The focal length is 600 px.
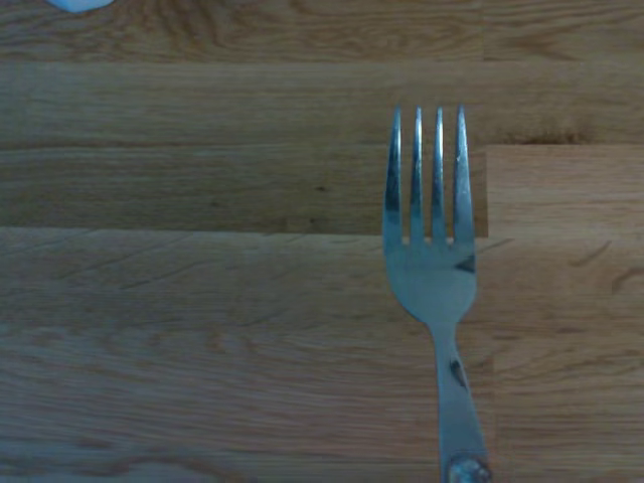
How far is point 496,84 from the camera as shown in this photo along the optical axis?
318 mm

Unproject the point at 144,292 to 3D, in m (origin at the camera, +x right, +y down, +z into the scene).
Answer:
(-0.090, 0.023, 0.294)

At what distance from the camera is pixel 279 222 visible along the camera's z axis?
301 millimetres

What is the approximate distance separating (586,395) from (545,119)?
13.7cm

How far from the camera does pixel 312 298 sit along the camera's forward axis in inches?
11.28

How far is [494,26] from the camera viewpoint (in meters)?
0.33

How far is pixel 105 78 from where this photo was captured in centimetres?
33.9

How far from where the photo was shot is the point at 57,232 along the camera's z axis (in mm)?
308

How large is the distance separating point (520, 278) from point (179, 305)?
0.16 metres

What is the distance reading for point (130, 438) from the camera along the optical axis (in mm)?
271

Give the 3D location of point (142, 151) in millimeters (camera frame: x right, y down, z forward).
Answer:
(-99, -49, 321)

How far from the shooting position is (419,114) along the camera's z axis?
12.29 inches

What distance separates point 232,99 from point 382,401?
0.18 meters

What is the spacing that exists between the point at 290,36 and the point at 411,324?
0.574 feet

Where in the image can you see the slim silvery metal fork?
[435,251]
